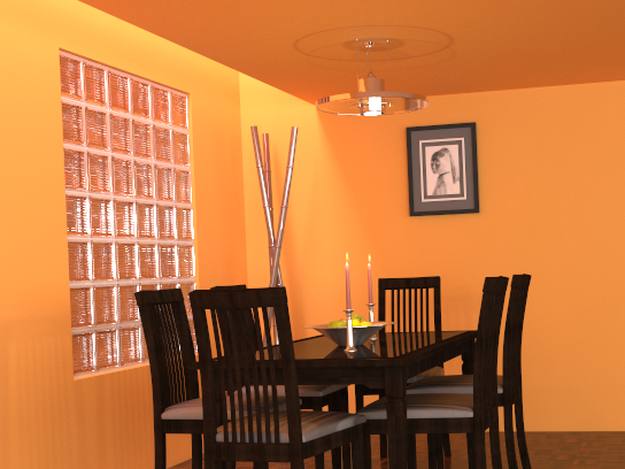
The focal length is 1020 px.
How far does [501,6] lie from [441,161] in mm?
1746

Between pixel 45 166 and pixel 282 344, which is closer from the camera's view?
pixel 282 344

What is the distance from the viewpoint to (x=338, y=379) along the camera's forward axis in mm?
3034

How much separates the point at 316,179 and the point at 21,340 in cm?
213

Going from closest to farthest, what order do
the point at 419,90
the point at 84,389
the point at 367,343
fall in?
the point at 367,343 → the point at 84,389 → the point at 419,90

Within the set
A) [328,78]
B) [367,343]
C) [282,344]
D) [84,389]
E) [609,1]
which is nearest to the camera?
[282,344]

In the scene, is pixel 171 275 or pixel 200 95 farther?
pixel 200 95

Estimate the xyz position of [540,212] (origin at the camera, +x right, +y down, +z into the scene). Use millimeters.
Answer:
(1132, -113, 4993)

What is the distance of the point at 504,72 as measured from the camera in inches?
182

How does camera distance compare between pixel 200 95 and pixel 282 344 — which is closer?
pixel 282 344

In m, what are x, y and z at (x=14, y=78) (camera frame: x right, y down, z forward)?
(-1.03, -0.54, 3.70)

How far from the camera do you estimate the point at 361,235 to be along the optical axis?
5.30 m

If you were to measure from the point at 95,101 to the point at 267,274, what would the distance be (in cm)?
158

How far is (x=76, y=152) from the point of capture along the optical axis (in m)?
4.06

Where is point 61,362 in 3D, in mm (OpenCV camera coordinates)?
(-918, 474, 3852)

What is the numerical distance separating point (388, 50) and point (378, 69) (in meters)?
0.39

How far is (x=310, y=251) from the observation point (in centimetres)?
539

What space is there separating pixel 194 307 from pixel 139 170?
5.97 feet

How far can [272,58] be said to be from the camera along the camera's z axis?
421 centimetres

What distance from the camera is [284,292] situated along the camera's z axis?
2.72 meters

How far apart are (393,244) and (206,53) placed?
1.60 meters

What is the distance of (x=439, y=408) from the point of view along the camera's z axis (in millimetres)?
3076

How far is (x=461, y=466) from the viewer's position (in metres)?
4.20
